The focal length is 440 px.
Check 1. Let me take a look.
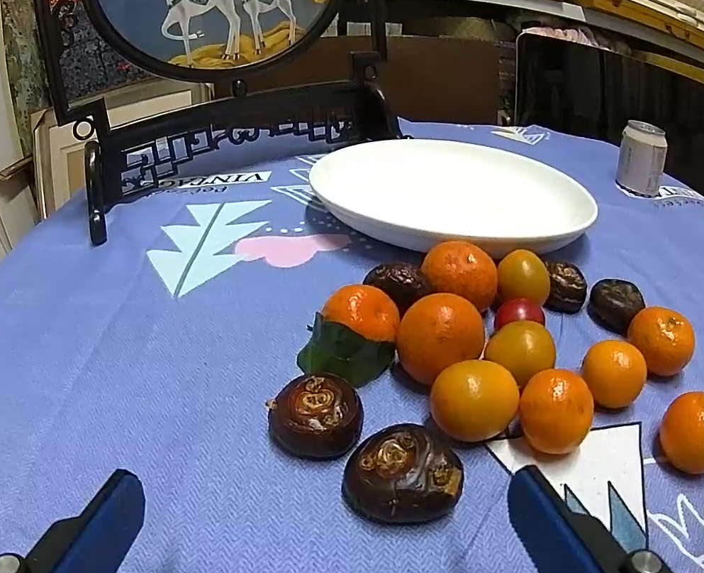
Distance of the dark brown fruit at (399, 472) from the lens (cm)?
Somewhere near 14.9 cm.
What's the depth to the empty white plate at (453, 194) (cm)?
41.3 cm, roughly.
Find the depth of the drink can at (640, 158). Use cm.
I'd say 44.9 cm.
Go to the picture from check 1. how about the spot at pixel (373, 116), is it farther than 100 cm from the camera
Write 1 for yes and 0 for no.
0
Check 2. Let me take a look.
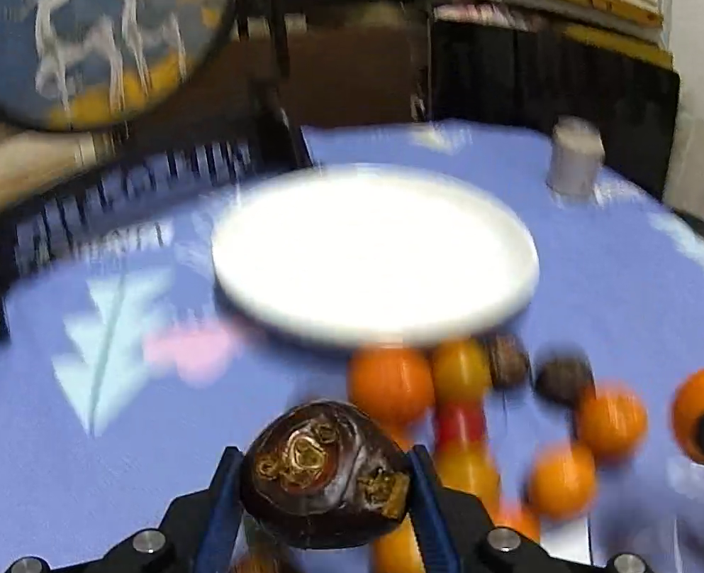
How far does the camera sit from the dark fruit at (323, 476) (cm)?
It's roughly 9.9 cm from the lens.
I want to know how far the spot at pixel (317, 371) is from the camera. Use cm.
Somewhere near 26.9 cm.
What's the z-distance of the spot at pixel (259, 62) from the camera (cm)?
104.0 cm.
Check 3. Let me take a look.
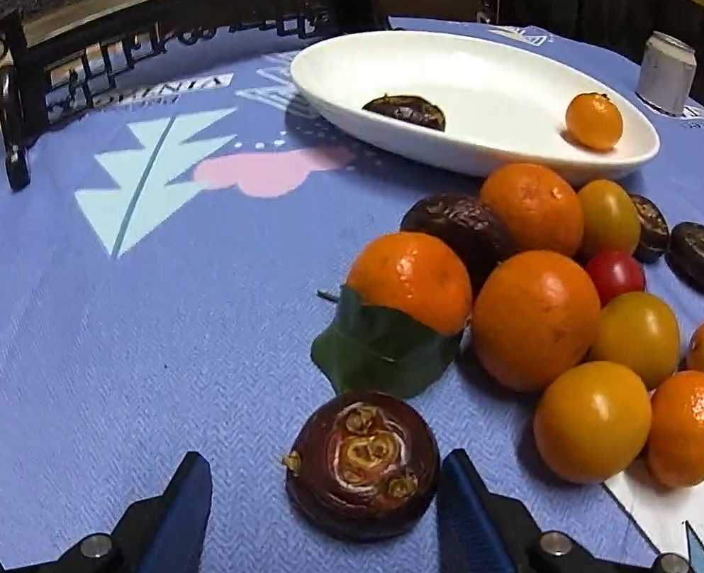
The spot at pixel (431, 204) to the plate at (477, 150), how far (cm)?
5.3 cm or so.
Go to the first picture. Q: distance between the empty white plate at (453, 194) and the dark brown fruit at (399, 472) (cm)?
About 31.8 cm apart.
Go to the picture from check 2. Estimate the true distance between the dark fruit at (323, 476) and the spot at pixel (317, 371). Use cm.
Roughly 17.1 cm.
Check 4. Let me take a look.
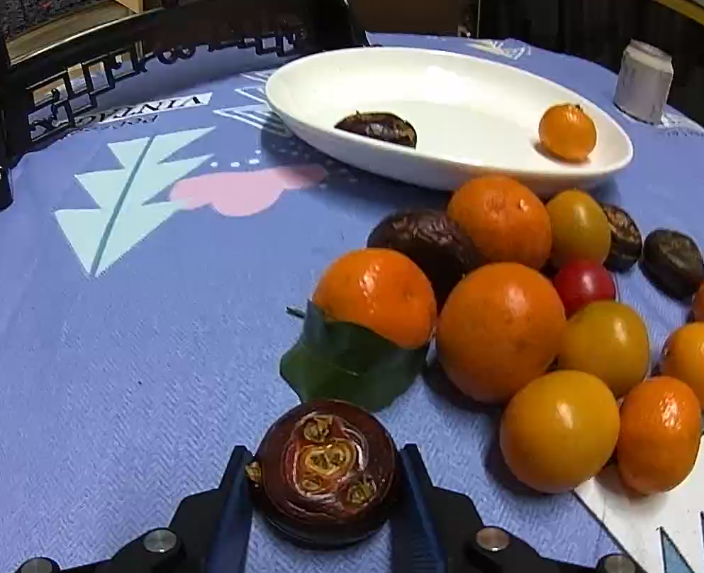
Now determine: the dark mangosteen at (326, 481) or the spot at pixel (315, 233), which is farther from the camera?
I think the spot at pixel (315, 233).
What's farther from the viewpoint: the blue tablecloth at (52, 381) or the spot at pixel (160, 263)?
The spot at pixel (160, 263), by depth.
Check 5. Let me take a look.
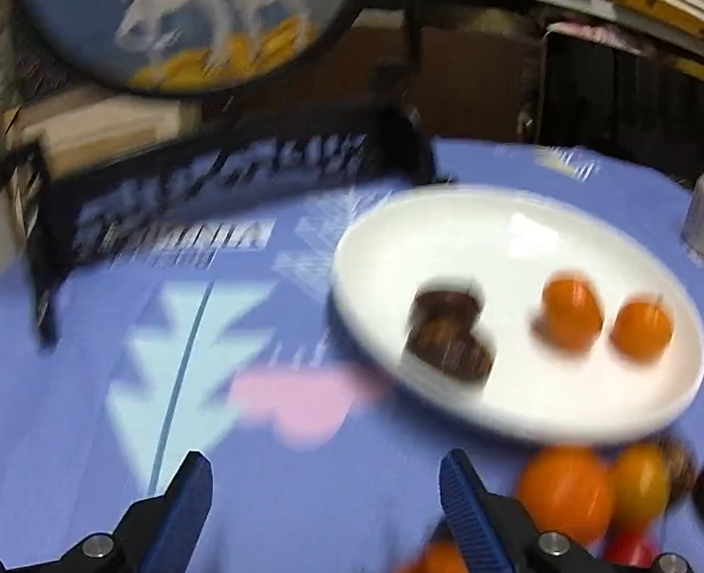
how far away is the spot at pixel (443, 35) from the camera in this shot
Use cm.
Maybe 94.8 cm.
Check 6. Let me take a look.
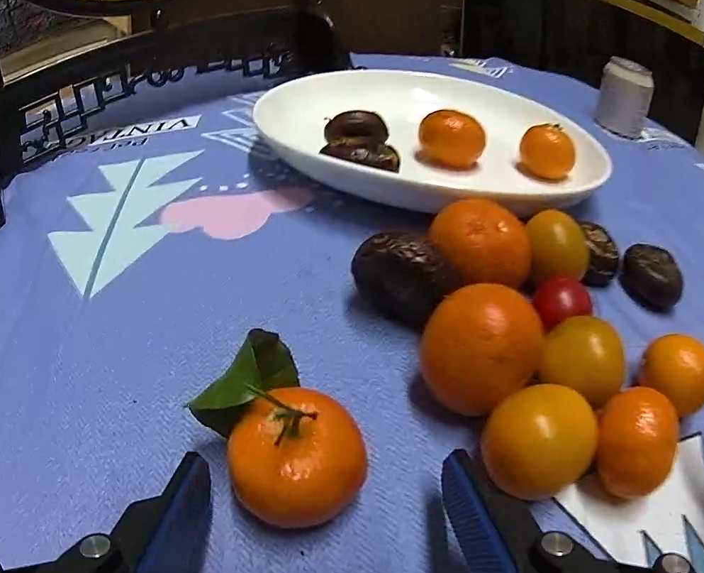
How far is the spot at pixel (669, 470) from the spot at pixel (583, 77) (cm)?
Just about 239.0 cm.
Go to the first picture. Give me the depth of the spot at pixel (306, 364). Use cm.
I'd estimate 22.1 cm.
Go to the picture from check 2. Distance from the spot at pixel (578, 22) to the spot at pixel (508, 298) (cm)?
roughly 140.3 cm
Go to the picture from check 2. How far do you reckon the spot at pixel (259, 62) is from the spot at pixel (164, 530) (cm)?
~118.3 cm
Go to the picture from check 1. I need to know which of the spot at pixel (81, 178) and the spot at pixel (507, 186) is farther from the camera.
The more distant is the spot at pixel (81, 178).
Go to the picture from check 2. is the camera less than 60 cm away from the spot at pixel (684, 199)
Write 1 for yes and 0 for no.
0
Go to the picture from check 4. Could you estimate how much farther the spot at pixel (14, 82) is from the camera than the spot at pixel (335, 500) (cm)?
The spot at pixel (14, 82) sits 15.9 cm further back.
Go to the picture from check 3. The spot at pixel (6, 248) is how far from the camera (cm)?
19.7 cm.
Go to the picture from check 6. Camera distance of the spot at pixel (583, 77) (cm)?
Around 187.0 cm.
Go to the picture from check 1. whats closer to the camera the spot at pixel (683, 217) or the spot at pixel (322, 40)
The spot at pixel (683, 217) is nearer.
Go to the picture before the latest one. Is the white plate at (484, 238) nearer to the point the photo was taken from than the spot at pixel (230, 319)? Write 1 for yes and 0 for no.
0
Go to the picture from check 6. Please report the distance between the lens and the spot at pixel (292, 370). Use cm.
It's about 12.7 cm away.
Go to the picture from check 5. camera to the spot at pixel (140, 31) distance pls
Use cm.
Its depth is about 26.1 cm.
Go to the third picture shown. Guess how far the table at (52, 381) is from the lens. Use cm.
Close to 13.7 cm.
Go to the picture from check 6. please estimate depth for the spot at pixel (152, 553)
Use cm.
I'd estimate 6.7 cm.
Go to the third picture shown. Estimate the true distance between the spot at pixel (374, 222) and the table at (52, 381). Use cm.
Roughly 15.4 cm in a straight line.
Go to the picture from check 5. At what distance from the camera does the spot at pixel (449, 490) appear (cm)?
The depth is 10.6 cm.
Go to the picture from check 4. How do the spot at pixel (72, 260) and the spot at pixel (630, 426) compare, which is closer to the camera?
Closer: the spot at pixel (630, 426)
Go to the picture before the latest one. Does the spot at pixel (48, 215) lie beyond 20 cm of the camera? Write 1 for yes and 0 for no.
1
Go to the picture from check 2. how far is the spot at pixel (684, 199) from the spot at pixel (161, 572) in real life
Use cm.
Best guess: 179.4 cm.
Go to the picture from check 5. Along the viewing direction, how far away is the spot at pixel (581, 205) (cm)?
43.8 cm from the camera.
